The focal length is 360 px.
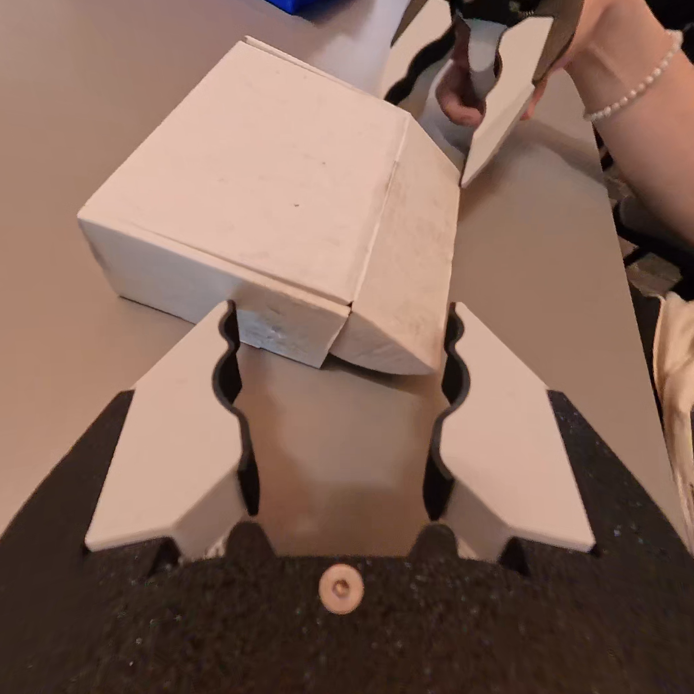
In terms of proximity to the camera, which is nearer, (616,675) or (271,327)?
(616,675)

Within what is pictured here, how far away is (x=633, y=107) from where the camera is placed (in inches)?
11.10

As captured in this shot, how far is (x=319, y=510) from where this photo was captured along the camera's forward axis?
15.7cm

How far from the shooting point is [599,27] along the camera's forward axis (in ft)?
0.839

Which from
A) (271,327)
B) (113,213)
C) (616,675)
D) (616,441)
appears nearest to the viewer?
(616,675)

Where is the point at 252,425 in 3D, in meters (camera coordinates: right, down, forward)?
(-0.043, 0.035, 0.164)

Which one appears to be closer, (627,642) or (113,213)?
(627,642)

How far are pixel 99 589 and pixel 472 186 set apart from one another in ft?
1.057

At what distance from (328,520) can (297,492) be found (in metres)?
0.018

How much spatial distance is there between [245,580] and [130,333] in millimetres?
149

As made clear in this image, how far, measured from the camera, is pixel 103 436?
0.253ft

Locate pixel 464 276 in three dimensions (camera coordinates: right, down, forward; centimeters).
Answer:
(7.9, -4.8, 24.5)

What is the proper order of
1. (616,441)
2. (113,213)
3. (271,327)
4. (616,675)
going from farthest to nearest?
(616,441) > (271,327) > (113,213) > (616,675)

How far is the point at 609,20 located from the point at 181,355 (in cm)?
36.2

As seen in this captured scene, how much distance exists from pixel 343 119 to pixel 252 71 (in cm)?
5.3

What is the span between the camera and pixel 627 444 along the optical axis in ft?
0.721

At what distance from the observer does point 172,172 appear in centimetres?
14.4

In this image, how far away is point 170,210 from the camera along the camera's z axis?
0.444 feet

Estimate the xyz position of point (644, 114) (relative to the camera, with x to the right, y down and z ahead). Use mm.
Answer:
(232, -182, 283)

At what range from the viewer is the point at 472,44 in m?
0.252

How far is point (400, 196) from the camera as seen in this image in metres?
0.180

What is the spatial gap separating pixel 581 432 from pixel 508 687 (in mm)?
54
